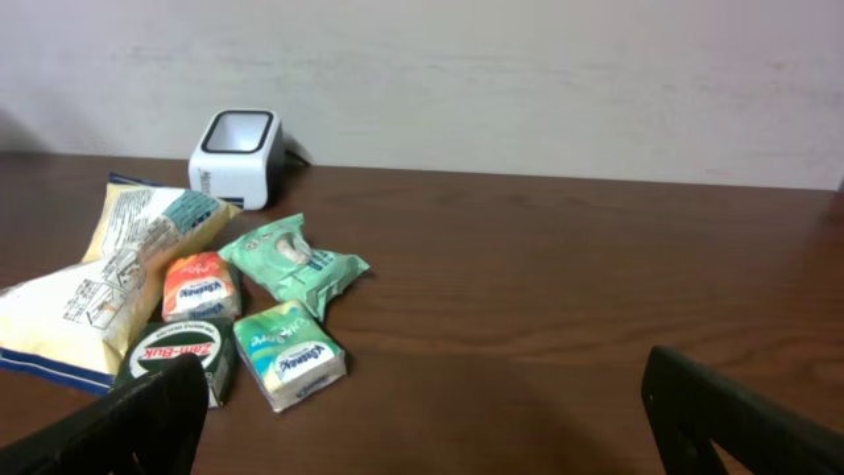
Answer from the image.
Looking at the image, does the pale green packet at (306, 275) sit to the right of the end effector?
no

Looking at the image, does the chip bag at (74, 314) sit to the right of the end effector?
no

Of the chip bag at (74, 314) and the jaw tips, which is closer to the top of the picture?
the chip bag at (74, 314)

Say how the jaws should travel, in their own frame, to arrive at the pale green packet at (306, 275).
9.0 centimeters left, then 9.7 centimeters down, then 22.2 centimeters forward

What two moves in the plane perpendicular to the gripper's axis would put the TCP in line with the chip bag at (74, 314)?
23.1 centimeters left, then 9.5 centimeters down

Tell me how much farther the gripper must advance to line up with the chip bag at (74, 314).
roughly 16.3 centimeters

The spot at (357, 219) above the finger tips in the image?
yes

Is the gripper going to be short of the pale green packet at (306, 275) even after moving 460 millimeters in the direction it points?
no

